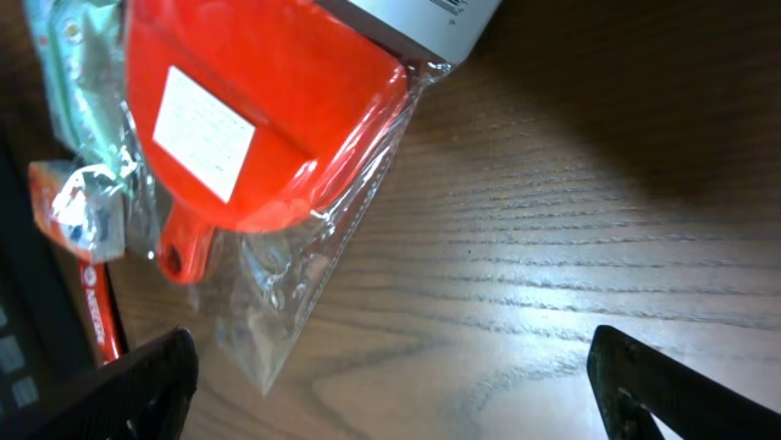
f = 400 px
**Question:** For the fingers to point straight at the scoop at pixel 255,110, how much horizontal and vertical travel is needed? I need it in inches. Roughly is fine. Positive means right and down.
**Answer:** (-2, -2)

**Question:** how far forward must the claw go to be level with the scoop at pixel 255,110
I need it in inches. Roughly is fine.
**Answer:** 4

